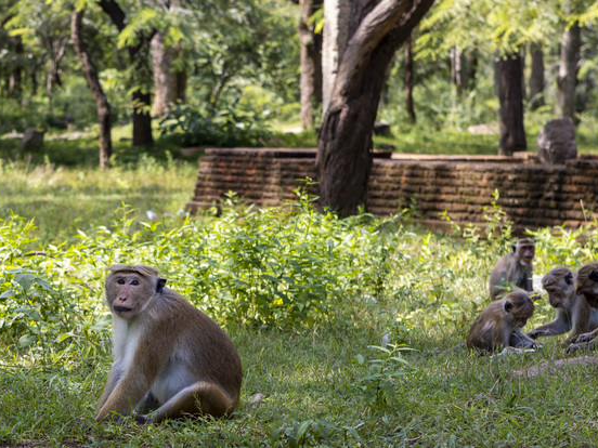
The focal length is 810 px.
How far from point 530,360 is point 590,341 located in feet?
1.57

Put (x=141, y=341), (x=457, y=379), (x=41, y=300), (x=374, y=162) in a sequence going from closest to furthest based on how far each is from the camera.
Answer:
(x=141, y=341)
(x=457, y=379)
(x=41, y=300)
(x=374, y=162)

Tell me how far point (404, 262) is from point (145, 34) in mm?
13358

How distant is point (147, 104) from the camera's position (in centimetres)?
2173

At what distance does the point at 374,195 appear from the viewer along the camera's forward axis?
1279cm

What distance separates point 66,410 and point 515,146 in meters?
17.2

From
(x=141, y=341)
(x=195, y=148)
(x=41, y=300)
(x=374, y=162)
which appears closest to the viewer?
(x=141, y=341)

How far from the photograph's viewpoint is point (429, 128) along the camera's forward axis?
27632 mm

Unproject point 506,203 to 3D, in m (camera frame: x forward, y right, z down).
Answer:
(11.65, 3.03, -0.29)

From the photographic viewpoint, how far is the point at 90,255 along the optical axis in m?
7.26

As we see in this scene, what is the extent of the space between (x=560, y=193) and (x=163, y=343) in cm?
822

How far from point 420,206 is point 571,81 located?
44.2ft

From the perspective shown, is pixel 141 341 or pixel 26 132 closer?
pixel 141 341

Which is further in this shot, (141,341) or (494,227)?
(494,227)

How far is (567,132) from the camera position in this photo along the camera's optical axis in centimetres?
1336

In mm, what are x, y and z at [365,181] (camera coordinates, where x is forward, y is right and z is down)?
(10930, 905, -581)

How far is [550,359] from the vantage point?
5660mm

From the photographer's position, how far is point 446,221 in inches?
473

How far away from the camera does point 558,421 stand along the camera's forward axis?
14.2ft

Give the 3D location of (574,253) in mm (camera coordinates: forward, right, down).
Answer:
(8873, 3074, 332)

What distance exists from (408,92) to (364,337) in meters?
22.8

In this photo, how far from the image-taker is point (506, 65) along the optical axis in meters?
20.0
